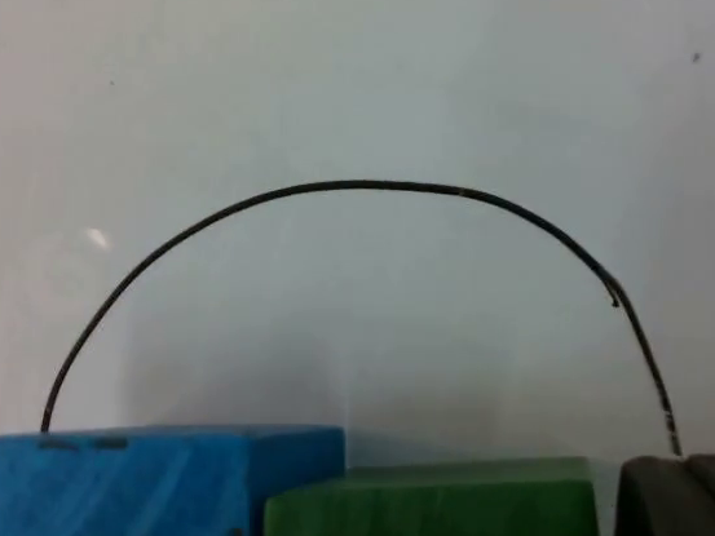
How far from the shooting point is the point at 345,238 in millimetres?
178

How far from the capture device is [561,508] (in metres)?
0.106

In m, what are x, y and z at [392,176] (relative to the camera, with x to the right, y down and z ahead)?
(0.008, -0.021, 0.178)

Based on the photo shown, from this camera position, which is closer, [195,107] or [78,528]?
[78,528]

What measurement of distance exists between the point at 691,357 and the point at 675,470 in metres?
0.050

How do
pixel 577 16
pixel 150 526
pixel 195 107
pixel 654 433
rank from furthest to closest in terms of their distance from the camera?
1. pixel 195 107
2. pixel 577 16
3. pixel 654 433
4. pixel 150 526

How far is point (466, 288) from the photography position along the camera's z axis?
0.168 meters

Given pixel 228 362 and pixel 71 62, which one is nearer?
pixel 228 362

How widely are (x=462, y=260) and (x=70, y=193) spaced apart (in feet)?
0.332

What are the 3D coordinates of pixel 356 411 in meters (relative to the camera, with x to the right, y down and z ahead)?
(0.000, 0.031, 0.170)

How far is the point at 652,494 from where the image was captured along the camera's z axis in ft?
0.338

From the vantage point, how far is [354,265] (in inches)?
6.95

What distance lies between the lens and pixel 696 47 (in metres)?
0.165

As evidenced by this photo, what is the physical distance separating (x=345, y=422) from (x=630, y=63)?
97 mm

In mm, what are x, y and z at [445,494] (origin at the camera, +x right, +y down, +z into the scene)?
(12, 32, 111)

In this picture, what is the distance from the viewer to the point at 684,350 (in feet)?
0.506

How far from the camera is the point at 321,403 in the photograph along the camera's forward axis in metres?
0.172

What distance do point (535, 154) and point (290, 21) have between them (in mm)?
68

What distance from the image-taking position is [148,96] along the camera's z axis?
0.200 m

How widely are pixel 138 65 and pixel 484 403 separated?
12.0cm

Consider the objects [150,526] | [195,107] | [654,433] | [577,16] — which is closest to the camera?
[150,526]

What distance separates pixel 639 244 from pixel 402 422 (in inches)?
2.41

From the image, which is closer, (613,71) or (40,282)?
(613,71)
